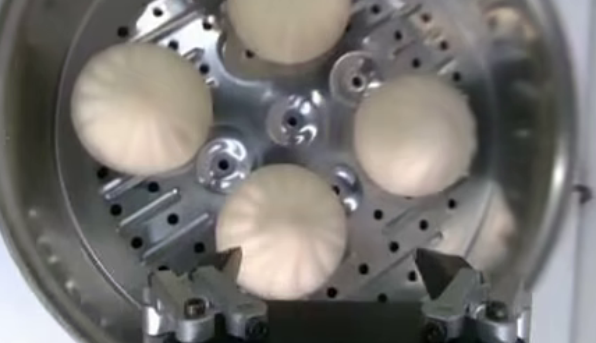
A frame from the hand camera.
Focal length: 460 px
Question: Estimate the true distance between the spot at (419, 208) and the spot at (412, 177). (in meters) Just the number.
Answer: 0.038

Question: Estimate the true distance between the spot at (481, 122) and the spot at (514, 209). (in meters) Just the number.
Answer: 0.064

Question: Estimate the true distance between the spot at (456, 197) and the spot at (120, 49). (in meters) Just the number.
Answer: 0.229

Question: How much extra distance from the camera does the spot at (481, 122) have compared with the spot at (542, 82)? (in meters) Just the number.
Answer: 0.048

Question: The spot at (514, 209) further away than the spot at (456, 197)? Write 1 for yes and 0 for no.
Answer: 0

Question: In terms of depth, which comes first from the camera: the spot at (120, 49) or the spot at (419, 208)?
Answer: spot at (120, 49)

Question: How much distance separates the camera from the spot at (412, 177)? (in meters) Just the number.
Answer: 0.277

